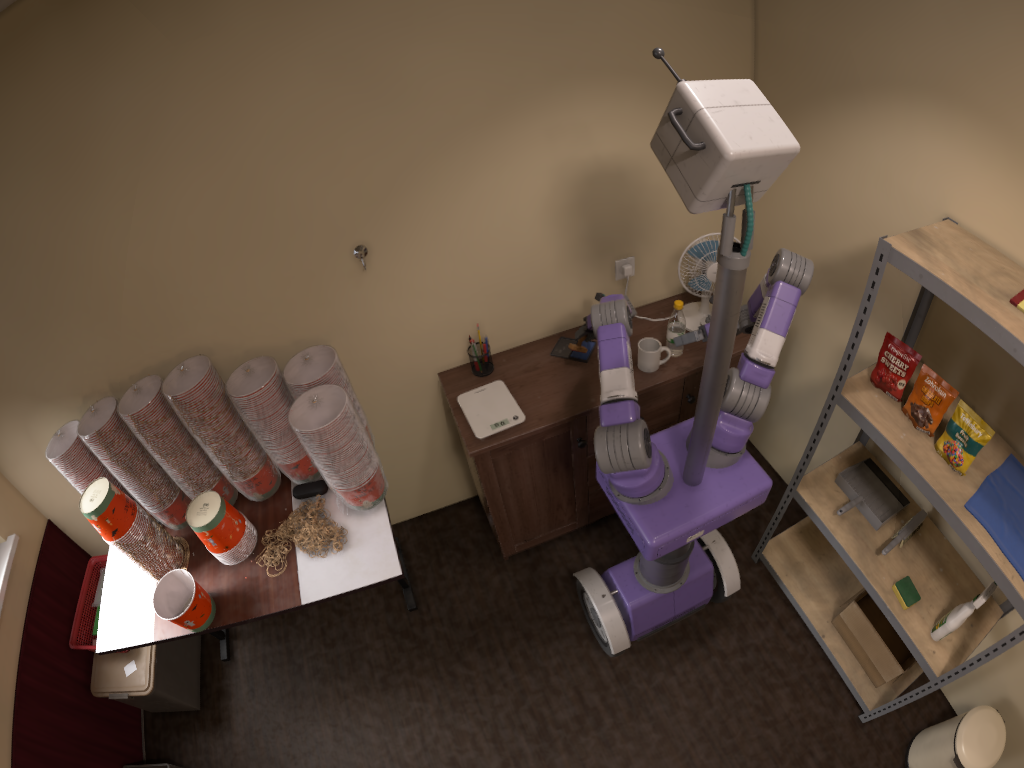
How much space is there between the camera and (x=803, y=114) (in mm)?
1326

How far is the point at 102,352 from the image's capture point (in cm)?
126.4

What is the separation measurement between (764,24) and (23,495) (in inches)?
137.31

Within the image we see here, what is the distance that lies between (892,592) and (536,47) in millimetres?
1967

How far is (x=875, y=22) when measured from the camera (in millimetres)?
883

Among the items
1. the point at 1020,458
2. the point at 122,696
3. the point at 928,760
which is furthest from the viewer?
the point at 122,696

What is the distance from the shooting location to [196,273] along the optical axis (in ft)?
4.15

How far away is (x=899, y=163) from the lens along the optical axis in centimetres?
105.3

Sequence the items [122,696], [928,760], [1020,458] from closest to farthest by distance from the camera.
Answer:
[1020,458] < [928,760] < [122,696]

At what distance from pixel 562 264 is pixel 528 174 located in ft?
1.21

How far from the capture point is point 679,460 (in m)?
1.22

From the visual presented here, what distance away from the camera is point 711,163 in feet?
2.02

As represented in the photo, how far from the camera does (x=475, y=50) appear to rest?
116.5 centimetres

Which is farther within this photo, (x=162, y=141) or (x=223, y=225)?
(x=223, y=225)

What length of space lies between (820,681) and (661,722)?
2.162 feet

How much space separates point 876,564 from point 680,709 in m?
0.87

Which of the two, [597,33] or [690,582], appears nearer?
[597,33]

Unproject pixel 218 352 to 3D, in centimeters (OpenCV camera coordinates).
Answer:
(-96.6, -10.4, 144.9)

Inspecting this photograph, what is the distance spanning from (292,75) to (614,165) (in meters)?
1.04

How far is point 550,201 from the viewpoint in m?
1.55

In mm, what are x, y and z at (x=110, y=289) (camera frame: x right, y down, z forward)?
(-1230, -289, 1166)

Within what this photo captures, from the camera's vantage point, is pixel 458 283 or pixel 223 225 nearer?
pixel 223 225

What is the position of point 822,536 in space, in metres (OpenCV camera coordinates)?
(1.340, 0.658, 1.801)
